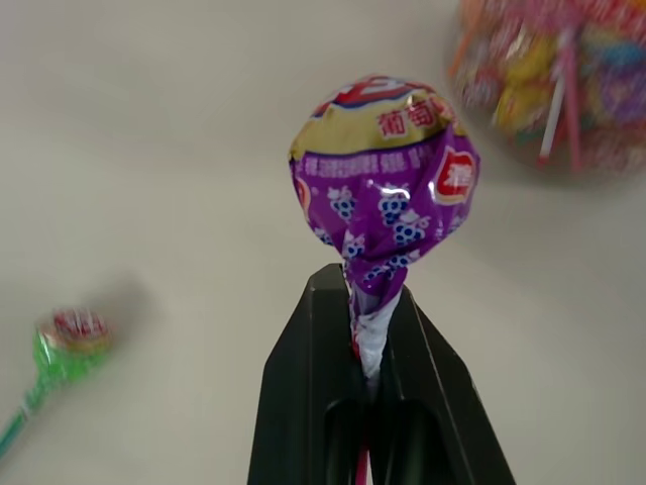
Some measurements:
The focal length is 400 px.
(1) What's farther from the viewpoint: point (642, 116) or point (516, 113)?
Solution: point (516, 113)
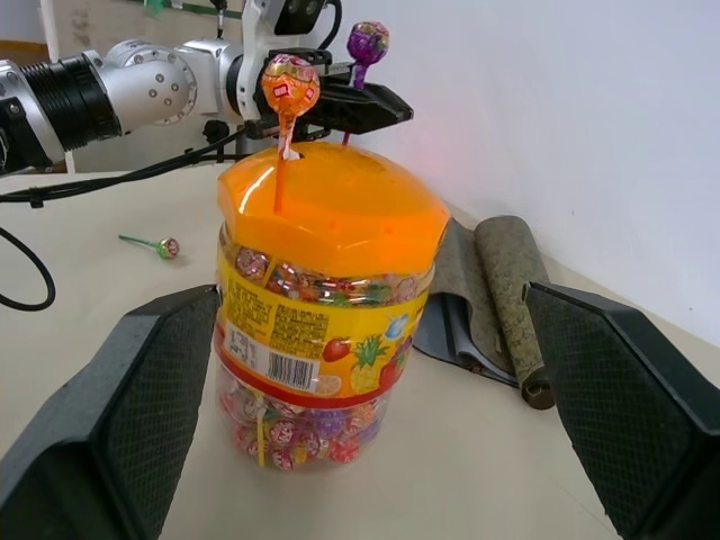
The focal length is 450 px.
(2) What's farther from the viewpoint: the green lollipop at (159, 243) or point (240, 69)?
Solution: green lollipop at (159, 243)
